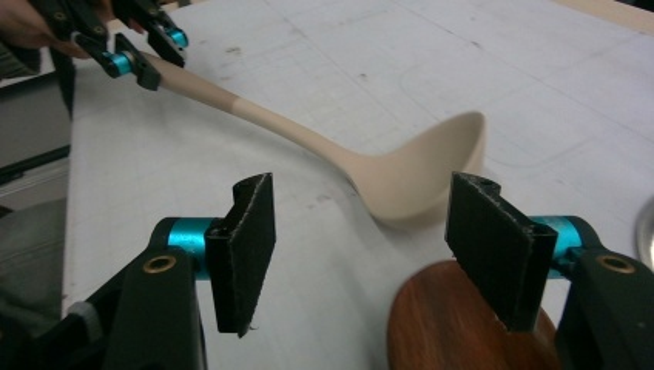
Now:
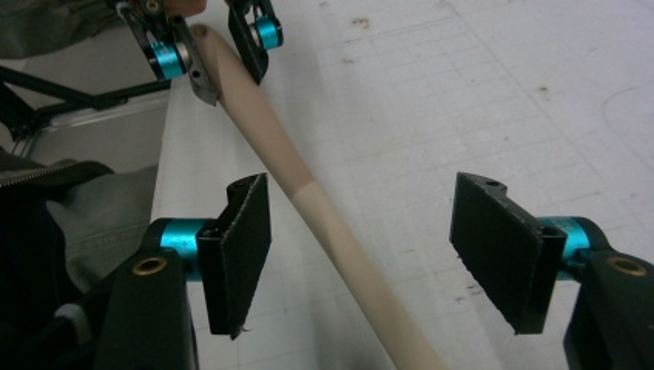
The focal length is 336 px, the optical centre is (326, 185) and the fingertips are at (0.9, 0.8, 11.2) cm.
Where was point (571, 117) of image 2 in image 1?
[380, 89]
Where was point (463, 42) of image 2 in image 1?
[310, 54]
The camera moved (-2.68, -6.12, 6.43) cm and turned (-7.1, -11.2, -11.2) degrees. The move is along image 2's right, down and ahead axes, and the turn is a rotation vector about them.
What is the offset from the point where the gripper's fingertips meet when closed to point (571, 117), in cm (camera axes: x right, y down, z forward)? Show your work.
Match in image 1: (380, 89)
Lens distortion: small
With the camera's turn undone = (380, 89) rotated by (7.1, 11.2, 11.2) degrees = (479, 56)
Parallax in x = 479 − 571 = -92 px
Pixels from centre = 479 − 326 = 153 px
Depth = (focal length × move right − pixels from centre × move ahead) ÷ parallax = (336 × (-2.68) − 153 × 6.43) ÷ (-92) = (-900.48 − 983.79) ÷ (-92) = -1884.27 ÷ (-92) = 20.5 cm
Right of the camera = (x − centre x) × depth ÷ focal length = (571 − 326) × 20.5 ÷ 336 = 14.9 cm
Down from the camera = (y − centre y) × depth ÷ focal length = (117 − 185) × 20.5 ÷ 336 = -4.1 cm
Offset = (right, down, depth) − fingertips = (14.9, -4.1, 20.5) − (0.9, 0.8, 11.2) = (14.0, -4.9, 9.3) cm
Is that point where the fingertips would close? no
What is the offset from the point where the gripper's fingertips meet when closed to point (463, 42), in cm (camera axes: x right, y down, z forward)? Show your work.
Match in image 1: (310, 54)
Lens distortion: small
With the camera's turn undone = (310, 54) rotated by (7.1, 11.2, 11.2) degrees = (409, 7)
Parallax in x = 409 − 463 = -54 px
Pixels from centre = 409 − 326 = 83 px
Depth = (focal length × move right − pixels from centre × move ahead) ÷ parallax = (336 × (-2.68) − 83 × 6.43) ÷ (-54) = (-900.48 − 533.69) ÷ (-54) = -1434.17 ÷ (-54) = 26.6 cm
Right of the camera ≈ 10.9 cm
Down from the camera ≈ -11.4 cm
Offset = (right, down, depth) − fingertips = (10.9, -11.4, 26.6) − (0.9, 0.8, 11.2) = (10.0, -12.2, 15.4) cm
Is that point where the fingertips would close? no
